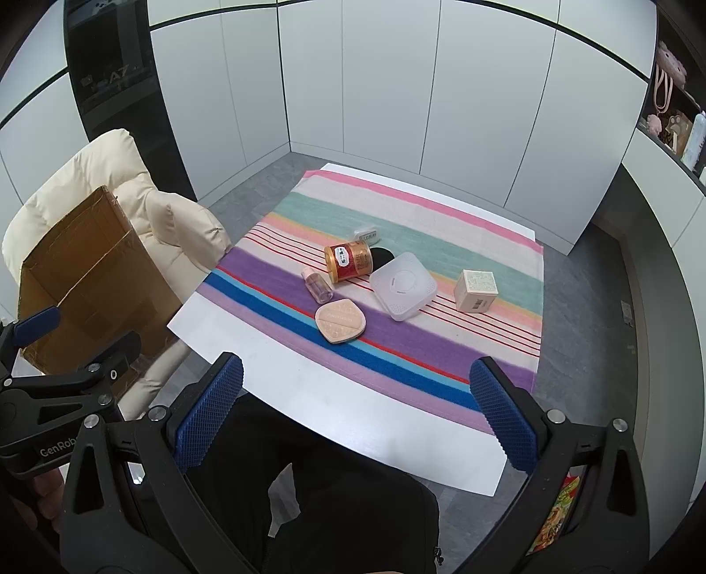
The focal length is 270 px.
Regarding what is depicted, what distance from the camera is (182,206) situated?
45.1cm

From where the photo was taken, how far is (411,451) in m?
0.274

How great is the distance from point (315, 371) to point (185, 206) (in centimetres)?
40.3

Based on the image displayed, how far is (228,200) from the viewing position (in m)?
1.339

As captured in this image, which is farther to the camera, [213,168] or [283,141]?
[283,141]

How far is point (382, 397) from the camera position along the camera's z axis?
1.044 ft

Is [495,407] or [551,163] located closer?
[495,407]

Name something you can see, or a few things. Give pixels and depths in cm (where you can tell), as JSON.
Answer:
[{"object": "yellow lid", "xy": [330, 265], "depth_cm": 39.5}, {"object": "multicoloured striped cloth", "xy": [441, 247], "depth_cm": 47.9}, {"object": "white rounded-square plastic case", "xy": [404, 285], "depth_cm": 38.0}, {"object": "black round disc", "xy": [383, 254]}, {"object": "pink cap", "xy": [307, 273], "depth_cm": 41.0}, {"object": "tiny white tub", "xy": [366, 232], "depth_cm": 45.7}]

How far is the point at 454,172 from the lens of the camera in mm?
1204

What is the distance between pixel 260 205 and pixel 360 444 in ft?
4.124

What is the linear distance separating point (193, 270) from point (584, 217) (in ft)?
4.966

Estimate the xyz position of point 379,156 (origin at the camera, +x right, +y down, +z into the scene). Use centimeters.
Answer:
(13.6, -66.0, 137.2)

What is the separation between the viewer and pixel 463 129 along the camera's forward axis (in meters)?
1.018

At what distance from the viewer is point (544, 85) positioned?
25.76 inches

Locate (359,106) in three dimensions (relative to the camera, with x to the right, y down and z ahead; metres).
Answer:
(0.026, -0.884, 1.196)

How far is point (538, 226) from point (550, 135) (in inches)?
18.86

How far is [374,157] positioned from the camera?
1397 mm

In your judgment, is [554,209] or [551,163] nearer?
[551,163]
